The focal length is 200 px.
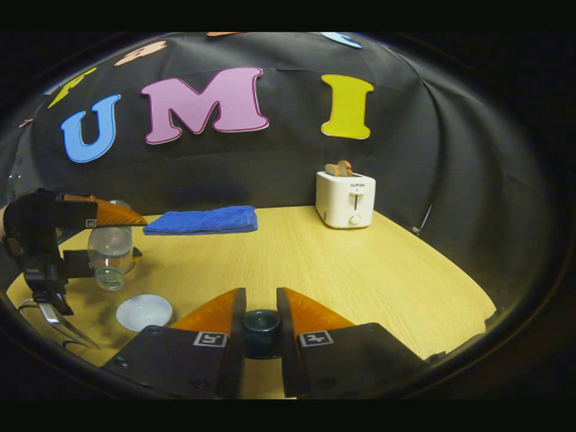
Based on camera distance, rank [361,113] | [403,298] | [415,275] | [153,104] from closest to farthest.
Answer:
[403,298] → [415,275] → [153,104] → [361,113]

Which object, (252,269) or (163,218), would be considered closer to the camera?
(252,269)

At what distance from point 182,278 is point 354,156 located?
2.164ft

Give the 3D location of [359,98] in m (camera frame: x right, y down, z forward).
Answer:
(0.265, -0.457, 0.514)

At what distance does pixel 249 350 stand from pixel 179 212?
2.158 feet

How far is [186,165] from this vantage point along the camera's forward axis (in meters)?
0.540

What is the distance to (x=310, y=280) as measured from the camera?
1.029 feet

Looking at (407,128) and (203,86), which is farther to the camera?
(407,128)

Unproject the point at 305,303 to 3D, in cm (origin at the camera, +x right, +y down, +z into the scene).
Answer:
(1.4, 6.5, 11.6)

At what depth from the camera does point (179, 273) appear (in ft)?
1.044

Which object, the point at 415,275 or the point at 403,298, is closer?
the point at 403,298

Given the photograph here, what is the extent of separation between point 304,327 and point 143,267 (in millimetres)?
403

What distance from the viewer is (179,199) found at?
1.943 feet

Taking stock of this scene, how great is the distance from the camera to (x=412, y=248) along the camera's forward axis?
1.302ft

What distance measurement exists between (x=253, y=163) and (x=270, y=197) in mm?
150

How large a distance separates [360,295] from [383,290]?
4.5cm

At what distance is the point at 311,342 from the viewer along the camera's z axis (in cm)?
6.6

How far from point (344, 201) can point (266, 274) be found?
0.277m

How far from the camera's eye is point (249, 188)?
25.06 inches

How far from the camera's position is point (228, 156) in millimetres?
563

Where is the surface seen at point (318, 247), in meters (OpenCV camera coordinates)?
(0.070, 0.080, 0.427)

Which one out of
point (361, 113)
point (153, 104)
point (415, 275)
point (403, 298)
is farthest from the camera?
point (361, 113)

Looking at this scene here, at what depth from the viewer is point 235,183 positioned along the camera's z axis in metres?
0.614
